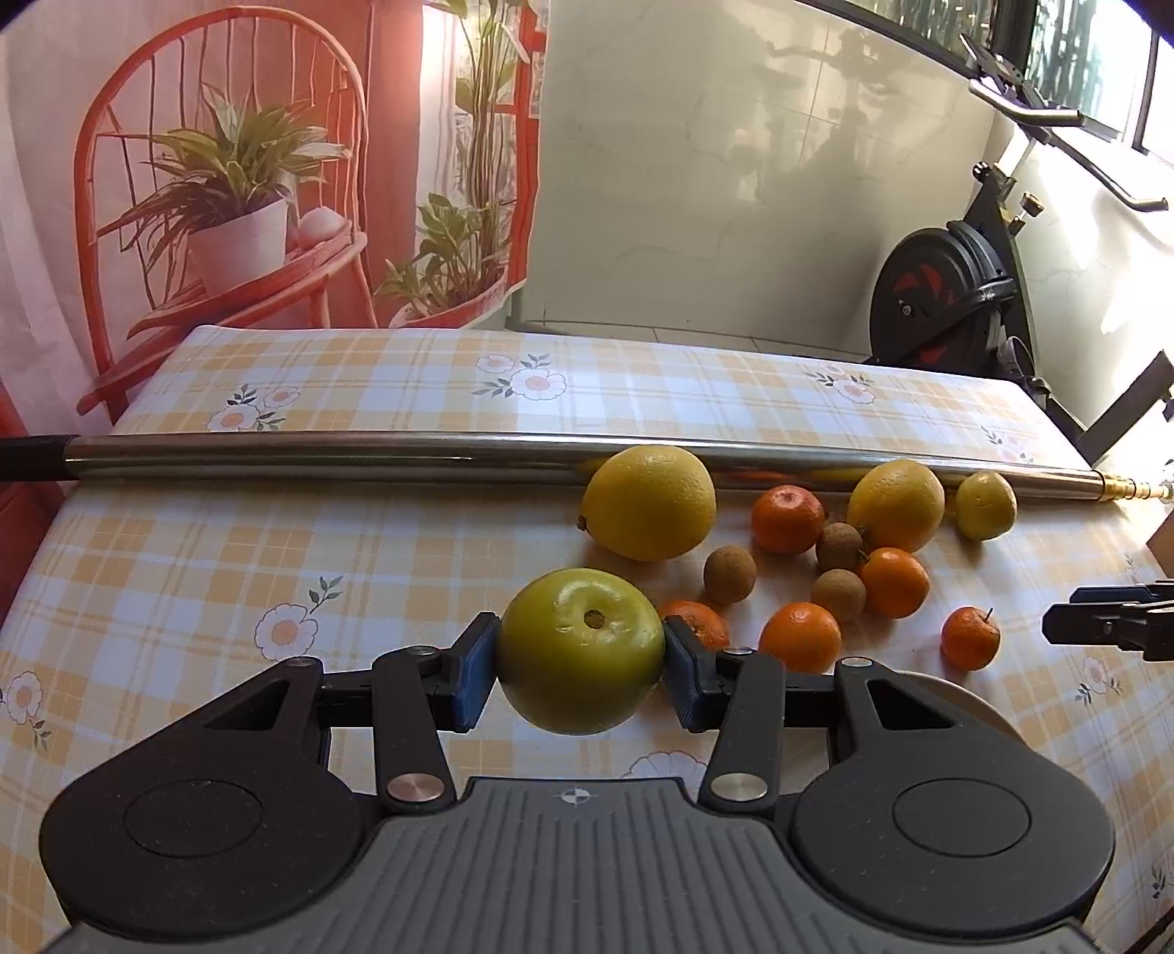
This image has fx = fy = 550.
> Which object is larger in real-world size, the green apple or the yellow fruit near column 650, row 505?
the yellow fruit
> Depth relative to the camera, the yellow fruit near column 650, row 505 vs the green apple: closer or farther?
farther
